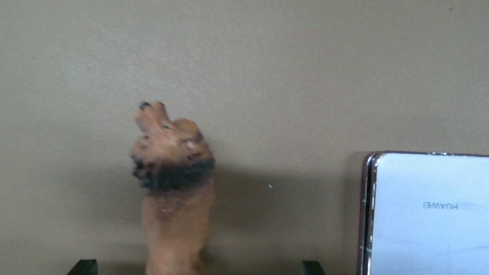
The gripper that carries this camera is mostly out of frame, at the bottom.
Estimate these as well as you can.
Is the lion at [172, 157] less than 10 cm away from the gripper tips or not? Answer: Yes.
